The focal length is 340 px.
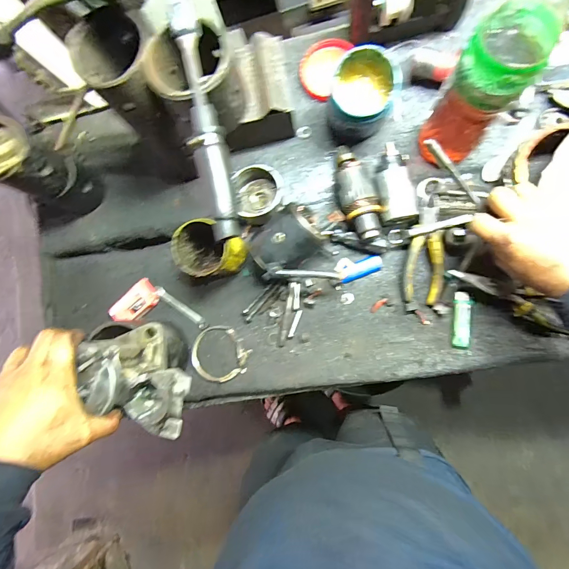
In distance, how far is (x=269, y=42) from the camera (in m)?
0.472

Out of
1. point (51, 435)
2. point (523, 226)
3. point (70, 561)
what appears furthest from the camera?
point (70, 561)

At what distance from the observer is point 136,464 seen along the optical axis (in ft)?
3.959

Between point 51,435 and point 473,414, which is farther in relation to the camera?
point 473,414

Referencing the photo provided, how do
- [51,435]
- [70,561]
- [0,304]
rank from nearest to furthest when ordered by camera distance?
[51,435] → [70,561] → [0,304]

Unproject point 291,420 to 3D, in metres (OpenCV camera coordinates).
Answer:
(0.023, 0.463, 1.159)

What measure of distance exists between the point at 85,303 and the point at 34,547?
1.075 m

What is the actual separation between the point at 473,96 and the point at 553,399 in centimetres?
107.6

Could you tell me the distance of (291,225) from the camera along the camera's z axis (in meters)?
0.448

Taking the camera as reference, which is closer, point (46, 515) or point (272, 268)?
point (272, 268)

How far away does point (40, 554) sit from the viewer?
1.095 metres

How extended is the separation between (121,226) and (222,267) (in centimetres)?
25.1

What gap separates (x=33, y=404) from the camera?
1.027ft

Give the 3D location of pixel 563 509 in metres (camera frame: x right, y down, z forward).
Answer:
(0.877, 0.706, 1.066)

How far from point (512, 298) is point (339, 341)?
0.241 m

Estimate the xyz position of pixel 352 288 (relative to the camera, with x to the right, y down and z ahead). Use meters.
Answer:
(0.106, 0.005, 0.525)

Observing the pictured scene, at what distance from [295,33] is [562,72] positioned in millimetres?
548

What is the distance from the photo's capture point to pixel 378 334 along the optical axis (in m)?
0.516

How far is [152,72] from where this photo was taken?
0.341m

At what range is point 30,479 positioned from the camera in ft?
0.978

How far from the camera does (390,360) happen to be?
1.673 ft

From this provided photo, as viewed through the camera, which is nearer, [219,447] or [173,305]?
[173,305]

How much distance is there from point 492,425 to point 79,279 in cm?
123.9
